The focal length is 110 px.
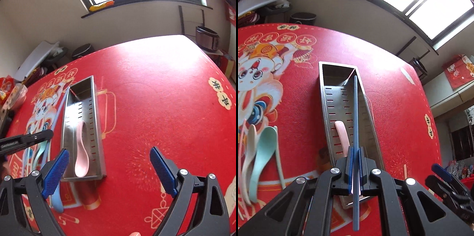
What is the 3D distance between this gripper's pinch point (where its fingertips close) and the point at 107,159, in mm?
107

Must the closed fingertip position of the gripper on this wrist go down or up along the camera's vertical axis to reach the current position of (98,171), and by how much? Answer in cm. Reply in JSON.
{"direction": "down", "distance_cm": 5.3}

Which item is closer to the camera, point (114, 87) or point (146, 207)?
point (146, 207)

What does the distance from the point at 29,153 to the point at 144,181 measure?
15.42 inches

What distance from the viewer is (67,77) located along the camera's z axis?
460mm

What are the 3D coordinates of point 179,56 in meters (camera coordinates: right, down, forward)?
(0.222, -0.216, 0.314)

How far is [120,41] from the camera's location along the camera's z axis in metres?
1.036

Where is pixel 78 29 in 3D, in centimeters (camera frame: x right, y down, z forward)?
(-39.5, -95.5, 86.4)

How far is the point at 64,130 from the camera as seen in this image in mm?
247

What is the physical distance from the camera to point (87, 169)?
0.664ft

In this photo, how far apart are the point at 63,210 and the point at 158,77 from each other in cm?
43.3

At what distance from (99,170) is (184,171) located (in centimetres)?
14.2

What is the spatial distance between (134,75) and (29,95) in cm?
65.5

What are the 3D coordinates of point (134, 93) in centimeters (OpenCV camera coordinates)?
(4.4, -6.3, 28.8)

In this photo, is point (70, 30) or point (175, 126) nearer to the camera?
point (175, 126)

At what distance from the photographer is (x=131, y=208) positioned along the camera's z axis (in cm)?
15.7

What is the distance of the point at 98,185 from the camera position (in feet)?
0.650

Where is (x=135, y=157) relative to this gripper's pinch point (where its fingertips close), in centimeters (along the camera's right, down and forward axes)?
(4.5, 3.8, 8.1)

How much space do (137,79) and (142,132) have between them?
16.3cm

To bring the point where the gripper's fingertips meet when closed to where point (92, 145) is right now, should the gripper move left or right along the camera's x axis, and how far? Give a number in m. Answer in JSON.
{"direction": "left", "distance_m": 0.047}

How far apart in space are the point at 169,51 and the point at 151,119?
30.3 centimetres

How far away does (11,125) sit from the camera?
1.541ft

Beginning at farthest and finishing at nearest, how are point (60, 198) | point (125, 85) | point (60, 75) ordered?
point (60, 75)
point (125, 85)
point (60, 198)

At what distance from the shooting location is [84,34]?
93.0 cm

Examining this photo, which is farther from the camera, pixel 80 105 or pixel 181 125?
pixel 80 105

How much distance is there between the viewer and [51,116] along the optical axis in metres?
0.355

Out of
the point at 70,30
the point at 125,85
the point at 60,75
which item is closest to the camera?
the point at 125,85
